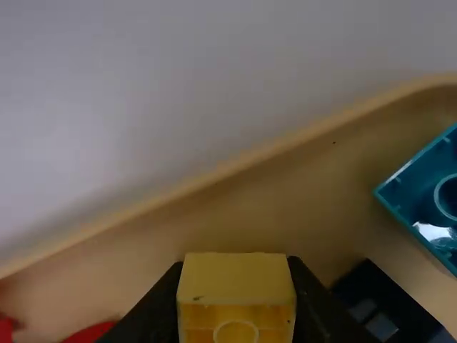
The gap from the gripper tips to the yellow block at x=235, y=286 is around 2 centimetres.
